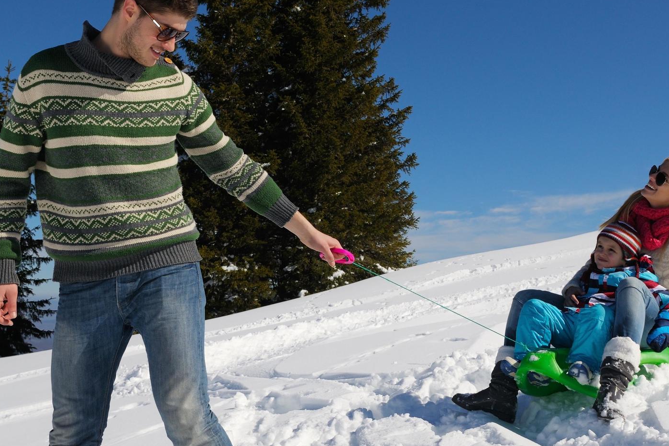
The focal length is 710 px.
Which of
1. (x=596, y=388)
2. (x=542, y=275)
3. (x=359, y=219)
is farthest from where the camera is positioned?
(x=359, y=219)

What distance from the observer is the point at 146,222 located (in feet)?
7.42

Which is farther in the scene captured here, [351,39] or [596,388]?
[351,39]

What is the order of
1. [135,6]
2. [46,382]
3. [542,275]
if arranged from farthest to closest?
[542,275], [46,382], [135,6]

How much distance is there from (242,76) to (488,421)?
14161 mm

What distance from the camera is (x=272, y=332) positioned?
768cm

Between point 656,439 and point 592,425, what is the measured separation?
416mm

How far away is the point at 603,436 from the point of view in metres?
3.02

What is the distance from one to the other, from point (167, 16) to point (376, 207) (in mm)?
16491

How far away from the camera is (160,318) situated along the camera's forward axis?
2.24 metres

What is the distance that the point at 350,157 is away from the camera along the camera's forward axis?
18568mm

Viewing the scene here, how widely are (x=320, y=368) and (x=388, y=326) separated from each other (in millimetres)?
1934

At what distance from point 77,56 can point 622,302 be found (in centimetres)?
272

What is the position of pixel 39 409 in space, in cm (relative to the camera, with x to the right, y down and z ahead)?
(-226, 142, 564)

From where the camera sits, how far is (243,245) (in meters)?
15.7

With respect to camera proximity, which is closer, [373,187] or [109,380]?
[109,380]

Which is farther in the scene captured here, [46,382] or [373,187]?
[373,187]

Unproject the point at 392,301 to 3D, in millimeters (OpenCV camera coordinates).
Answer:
(735, 958, 8824)

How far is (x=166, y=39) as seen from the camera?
2.21 m

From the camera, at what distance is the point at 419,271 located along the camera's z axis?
11.1 meters

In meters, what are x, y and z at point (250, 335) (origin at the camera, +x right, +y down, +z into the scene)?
(-0.89, 1.18, 7.64)

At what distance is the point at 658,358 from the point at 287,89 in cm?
1466

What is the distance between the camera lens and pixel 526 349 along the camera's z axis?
3.60 meters
